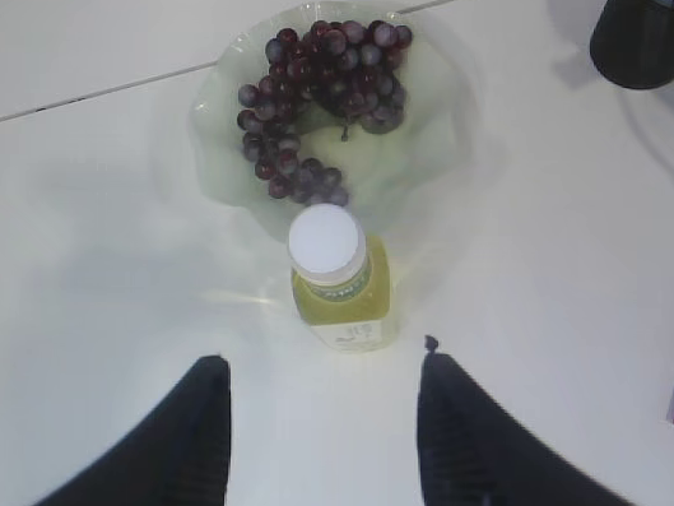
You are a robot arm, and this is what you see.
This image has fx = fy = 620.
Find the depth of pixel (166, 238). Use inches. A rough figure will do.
22in
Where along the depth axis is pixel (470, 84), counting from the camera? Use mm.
566mm
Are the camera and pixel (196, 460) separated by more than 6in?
no
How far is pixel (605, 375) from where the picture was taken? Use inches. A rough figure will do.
19in
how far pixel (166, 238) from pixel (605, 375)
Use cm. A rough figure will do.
38cm
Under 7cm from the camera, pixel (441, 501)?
no
